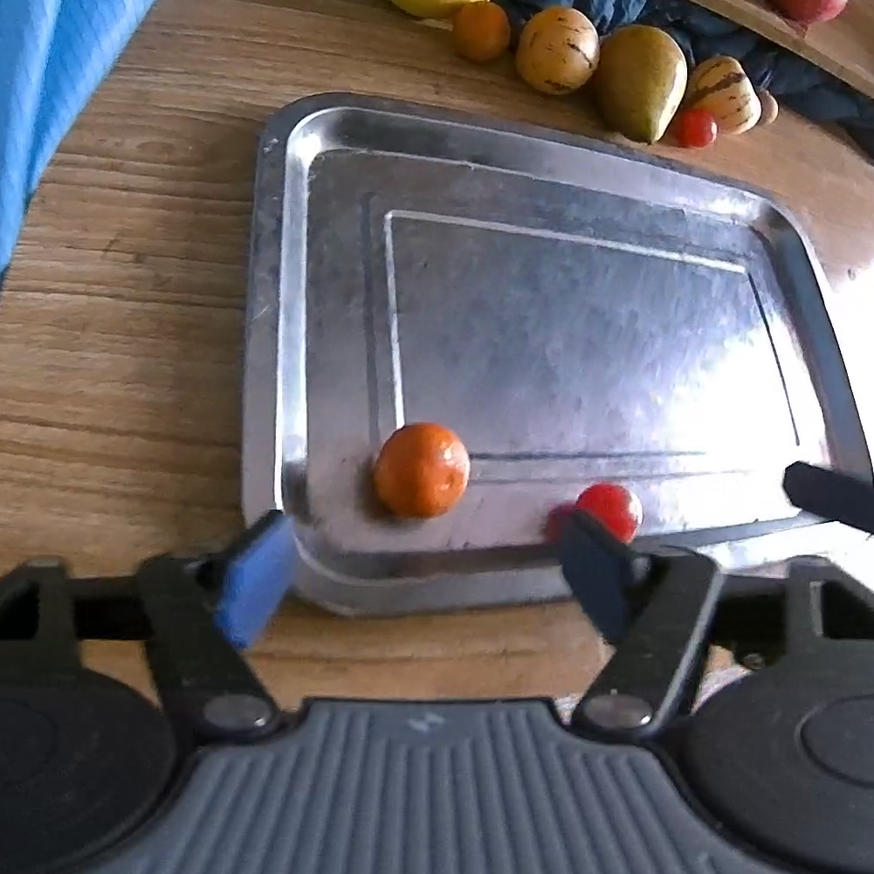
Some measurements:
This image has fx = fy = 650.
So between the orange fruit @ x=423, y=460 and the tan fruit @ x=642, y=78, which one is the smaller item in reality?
the orange fruit

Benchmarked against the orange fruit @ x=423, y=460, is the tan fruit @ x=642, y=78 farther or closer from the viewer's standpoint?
farther

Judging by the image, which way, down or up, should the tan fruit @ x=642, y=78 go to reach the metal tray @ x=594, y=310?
down

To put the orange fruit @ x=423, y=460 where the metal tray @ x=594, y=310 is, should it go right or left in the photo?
right

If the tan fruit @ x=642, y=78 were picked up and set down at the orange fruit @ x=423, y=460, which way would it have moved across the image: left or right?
left

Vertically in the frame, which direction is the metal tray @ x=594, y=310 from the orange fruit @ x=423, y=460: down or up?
up

